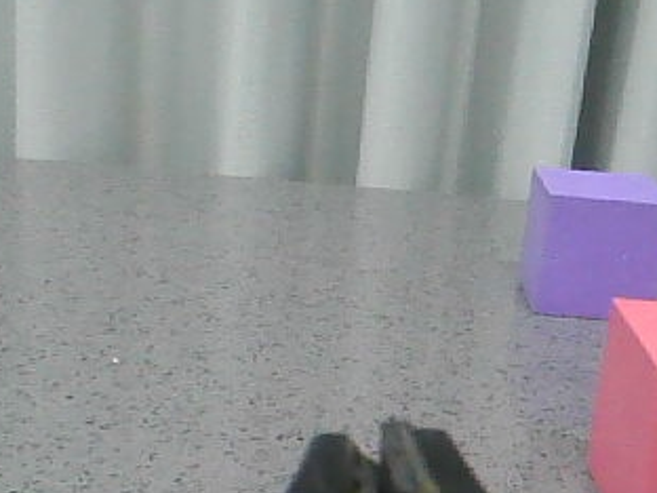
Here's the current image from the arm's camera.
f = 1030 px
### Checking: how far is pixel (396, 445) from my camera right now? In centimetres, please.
11.6 cm.

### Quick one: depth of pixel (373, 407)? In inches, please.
15.1 in.

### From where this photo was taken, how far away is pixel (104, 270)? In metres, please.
0.507 m.

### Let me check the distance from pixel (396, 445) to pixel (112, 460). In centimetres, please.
23.5 cm.

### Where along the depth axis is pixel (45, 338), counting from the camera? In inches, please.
16.7 in.

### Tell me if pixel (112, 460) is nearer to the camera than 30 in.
Yes.

